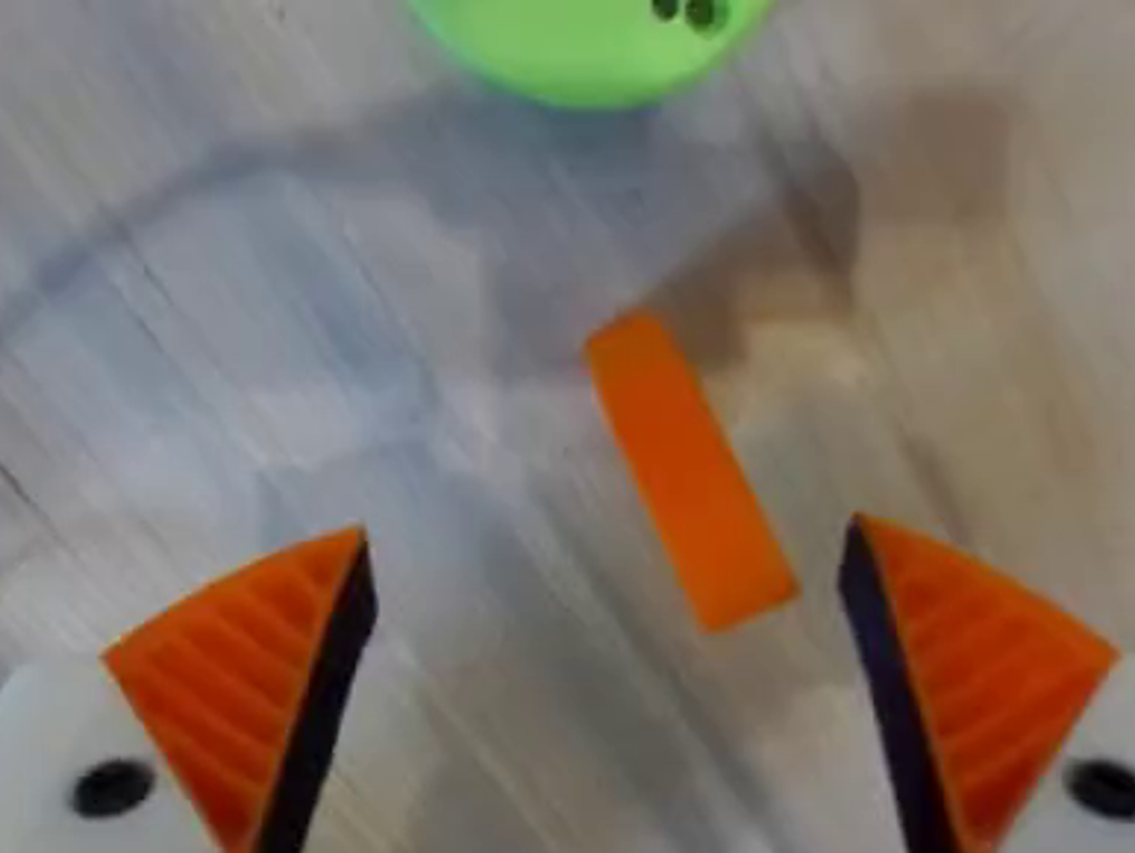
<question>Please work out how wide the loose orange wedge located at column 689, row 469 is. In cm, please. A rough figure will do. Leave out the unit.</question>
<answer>2</answer>
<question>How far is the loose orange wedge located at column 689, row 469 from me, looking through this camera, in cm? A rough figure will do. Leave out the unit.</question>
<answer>20</answer>
